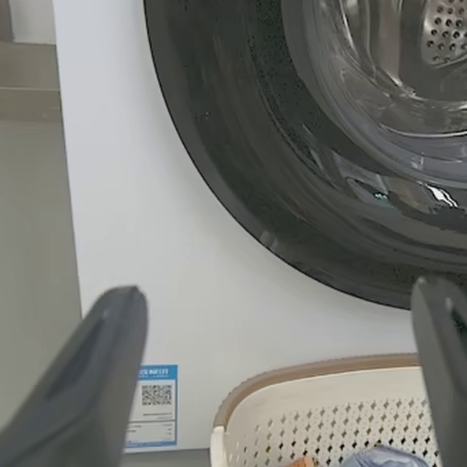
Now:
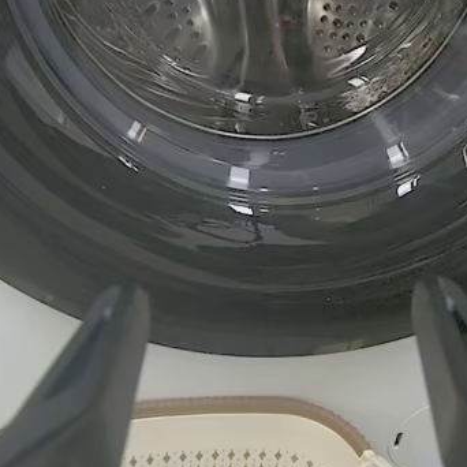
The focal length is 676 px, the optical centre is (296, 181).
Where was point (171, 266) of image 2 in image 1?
[398, 245]
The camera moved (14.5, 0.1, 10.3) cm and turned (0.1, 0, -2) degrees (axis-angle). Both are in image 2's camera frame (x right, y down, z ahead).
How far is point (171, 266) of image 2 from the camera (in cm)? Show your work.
Same point in image 1: (398, 245)
Lens distortion: small
With the camera's turn undone = (398, 245) rotated by (-0.1, 0, 2) degrees = (396, 250)
Disparity in x = 396 - 171 = 225 px
Pixels from centre = 396 - 296 = 100 px
Depth = (focal length * move right - pixels from centre * move ahead) / disparity = (676 * 14.5 - 100 * 10.3) / 225 = (9802 - 1030) / 225 = 8772 / 225 = 39.0 cm
